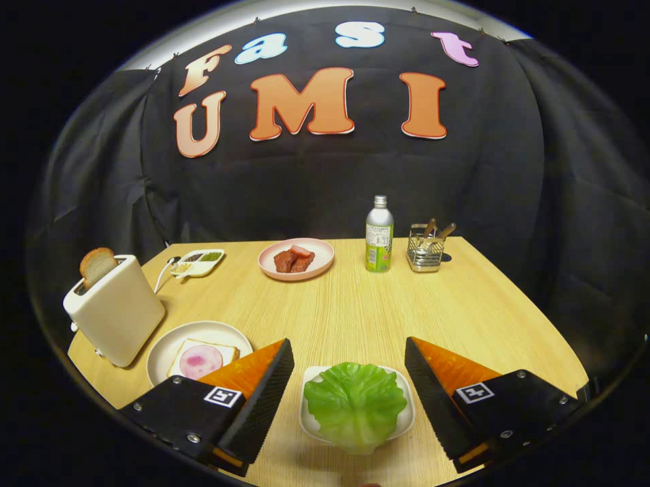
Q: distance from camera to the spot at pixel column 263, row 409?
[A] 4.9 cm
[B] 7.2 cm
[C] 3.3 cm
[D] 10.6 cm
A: B
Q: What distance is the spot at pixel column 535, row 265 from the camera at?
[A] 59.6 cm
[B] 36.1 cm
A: A
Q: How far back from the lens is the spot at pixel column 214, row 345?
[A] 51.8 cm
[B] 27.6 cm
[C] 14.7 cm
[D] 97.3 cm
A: B
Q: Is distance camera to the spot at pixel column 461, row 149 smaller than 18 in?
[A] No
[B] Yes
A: A
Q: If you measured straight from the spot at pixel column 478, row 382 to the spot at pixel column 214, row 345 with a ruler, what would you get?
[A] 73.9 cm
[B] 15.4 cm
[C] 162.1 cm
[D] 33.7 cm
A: D
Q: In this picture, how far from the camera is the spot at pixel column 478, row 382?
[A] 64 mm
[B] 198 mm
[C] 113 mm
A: A
